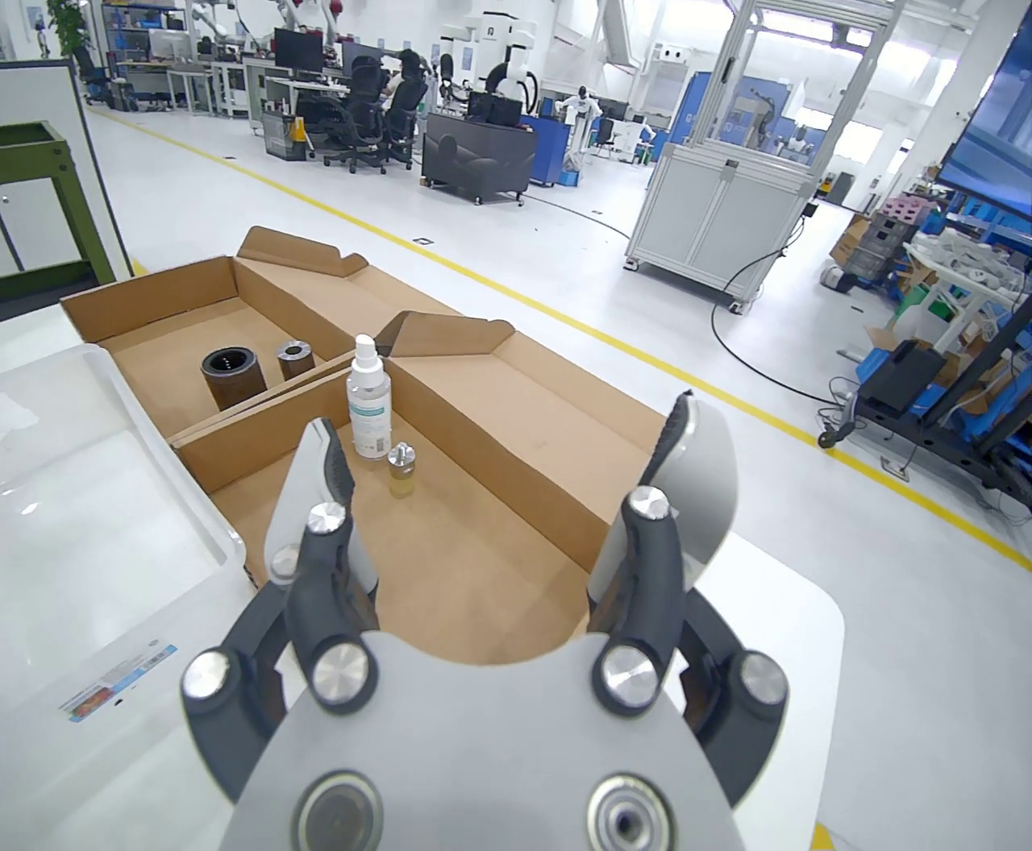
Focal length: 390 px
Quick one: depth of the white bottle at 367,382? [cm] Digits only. 34.4
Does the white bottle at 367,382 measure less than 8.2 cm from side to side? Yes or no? Yes
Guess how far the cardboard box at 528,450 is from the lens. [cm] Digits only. 37.3
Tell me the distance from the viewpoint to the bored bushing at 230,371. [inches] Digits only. 14.8
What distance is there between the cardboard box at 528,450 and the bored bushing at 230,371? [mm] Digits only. 303
